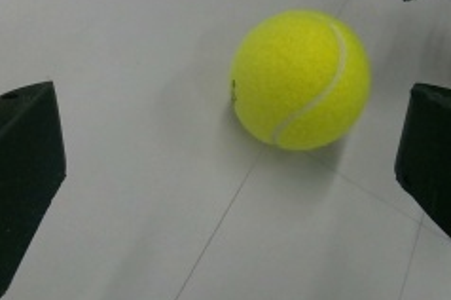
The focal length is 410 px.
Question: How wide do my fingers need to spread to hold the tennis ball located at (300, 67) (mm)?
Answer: 60 millimetres

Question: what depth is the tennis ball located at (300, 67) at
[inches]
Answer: The depth is 6.7 inches.

